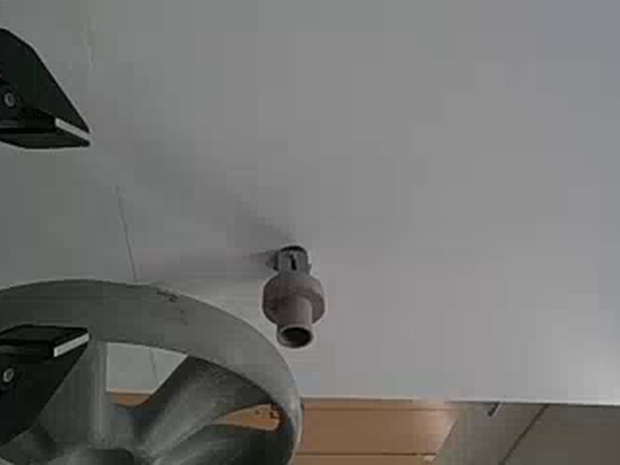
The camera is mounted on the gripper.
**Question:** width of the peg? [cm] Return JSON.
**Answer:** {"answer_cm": 6.6}

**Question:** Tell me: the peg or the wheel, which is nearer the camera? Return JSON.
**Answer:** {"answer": "wheel"}

